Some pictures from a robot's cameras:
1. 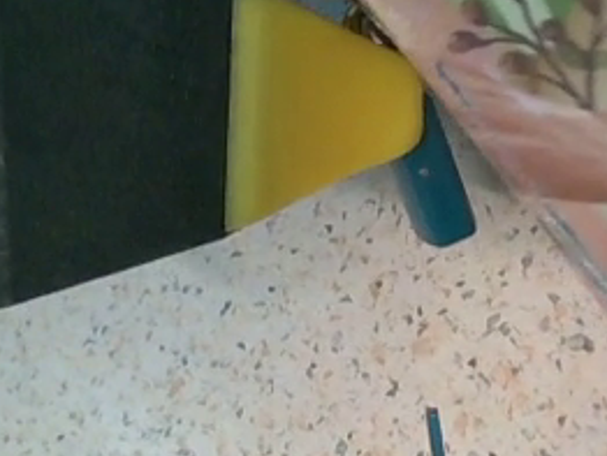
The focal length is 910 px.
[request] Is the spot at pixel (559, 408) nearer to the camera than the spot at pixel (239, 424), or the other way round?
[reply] Between the spot at pixel (559, 408) and the spot at pixel (239, 424), the nearer to the camera turns out to be the spot at pixel (559, 408).
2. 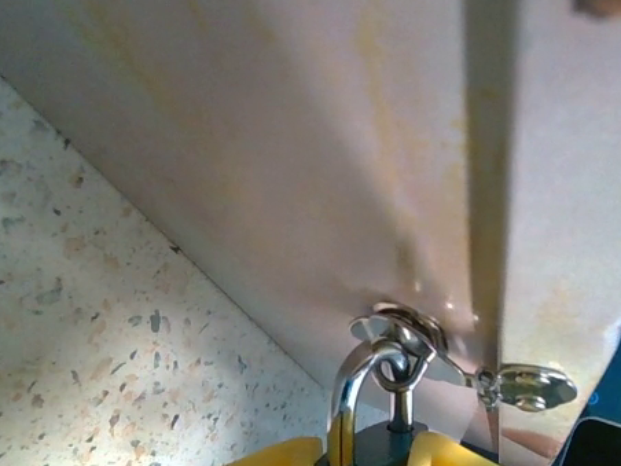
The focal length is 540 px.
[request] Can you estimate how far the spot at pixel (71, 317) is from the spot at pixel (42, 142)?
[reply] The distance of the spot at pixel (42, 142) from the spot at pixel (71, 317) is about 1.2 inches.
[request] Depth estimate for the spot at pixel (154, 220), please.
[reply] The distance between the lens and the spot at pixel (154, 220) is 4.3 inches.
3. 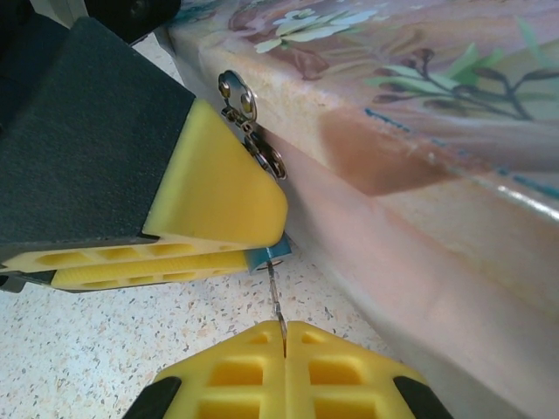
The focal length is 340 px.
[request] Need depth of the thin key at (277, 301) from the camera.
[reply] Looking through the camera, the thin key at (277, 301) is about 7.0 inches away.
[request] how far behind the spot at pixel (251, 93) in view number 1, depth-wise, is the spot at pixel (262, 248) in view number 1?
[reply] With the spot at pixel (251, 93) in view number 1 set to zero depth, the spot at pixel (262, 248) in view number 1 sits at 4.3 inches.
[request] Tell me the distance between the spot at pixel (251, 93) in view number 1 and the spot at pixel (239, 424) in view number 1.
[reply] As the crow flies, the spot at pixel (251, 93) in view number 1 to the spot at pixel (239, 424) in view number 1 is 4.5 inches.
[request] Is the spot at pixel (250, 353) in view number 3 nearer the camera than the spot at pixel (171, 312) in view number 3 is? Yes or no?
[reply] Yes.
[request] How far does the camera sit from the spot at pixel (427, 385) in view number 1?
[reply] Seen from the camera, the spot at pixel (427, 385) in view number 1 lies at a depth of 7.5 inches.
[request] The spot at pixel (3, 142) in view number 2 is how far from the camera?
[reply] From the look of it, the spot at pixel (3, 142) in view number 2 is 3.2 inches from the camera.
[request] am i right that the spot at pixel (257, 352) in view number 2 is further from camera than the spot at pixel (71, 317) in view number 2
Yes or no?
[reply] Yes.
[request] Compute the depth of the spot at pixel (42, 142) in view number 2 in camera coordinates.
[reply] The estimated depth of the spot at pixel (42, 142) in view number 2 from the camera is 3.4 inches.
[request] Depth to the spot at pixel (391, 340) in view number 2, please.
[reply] The range from the camera to the spot at pixel (391, 340) in view number 2 is 3.8 inches.
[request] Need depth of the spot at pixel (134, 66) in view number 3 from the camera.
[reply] From the look of it, the spot at pixel (134, 66) in view number 3 is 3.2 inches from the camera.
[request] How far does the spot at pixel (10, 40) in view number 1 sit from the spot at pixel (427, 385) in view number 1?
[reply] The spot at pixel (427, 385) in view number 1 and the spot at pixel (10, 40) in view number 1 are 4.3 inches apart.
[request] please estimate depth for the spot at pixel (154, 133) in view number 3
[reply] The spot at pixel (154, 133) in view number 3 has a depth from the camera of 3.1 inches.
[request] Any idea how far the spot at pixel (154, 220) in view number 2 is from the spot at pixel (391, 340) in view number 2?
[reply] Measured point to point, the spot at pixel (154, 220) in view number 2 and the spot at pixel (391, 340) in view number 2 are 2.0 inches apart.
